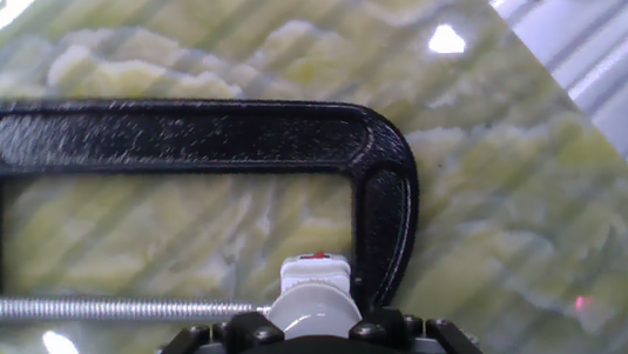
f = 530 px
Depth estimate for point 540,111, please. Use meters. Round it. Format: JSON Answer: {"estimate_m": 0.33}
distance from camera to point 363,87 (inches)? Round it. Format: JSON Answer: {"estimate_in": 13}
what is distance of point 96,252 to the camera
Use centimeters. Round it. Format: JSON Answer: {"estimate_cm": 34}
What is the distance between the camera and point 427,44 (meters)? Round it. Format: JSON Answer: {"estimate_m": 0.33}
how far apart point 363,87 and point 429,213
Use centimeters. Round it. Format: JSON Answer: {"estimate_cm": 9}
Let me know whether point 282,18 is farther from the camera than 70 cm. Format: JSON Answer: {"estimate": false}
